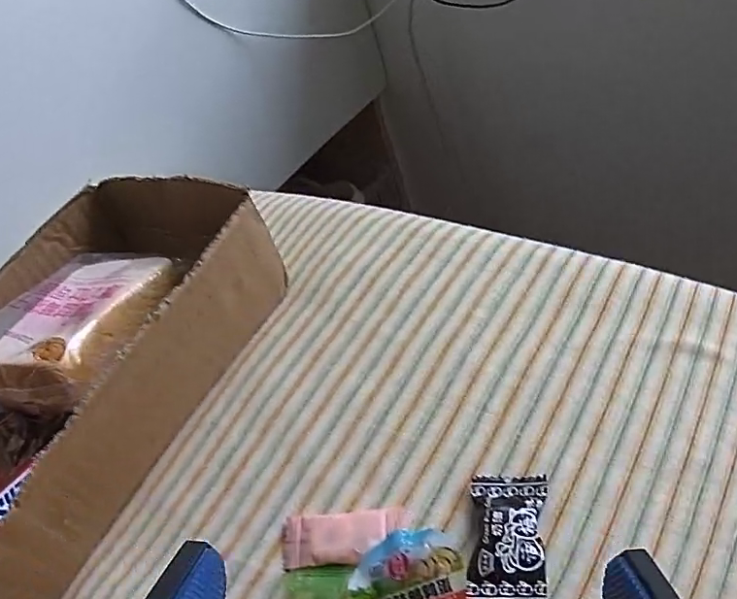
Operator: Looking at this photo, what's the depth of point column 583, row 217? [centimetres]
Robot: I'd say 72.6 centimetres.
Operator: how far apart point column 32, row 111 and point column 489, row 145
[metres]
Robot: Close to 0.528 metres.
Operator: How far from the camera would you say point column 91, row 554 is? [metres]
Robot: 0.237 metres, roughly.
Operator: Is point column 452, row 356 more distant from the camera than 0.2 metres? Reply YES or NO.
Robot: YES
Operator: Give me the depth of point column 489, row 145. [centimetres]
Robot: It's roughly 73.3 centimetres from the lens.
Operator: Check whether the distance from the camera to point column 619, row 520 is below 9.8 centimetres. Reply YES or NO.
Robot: NO
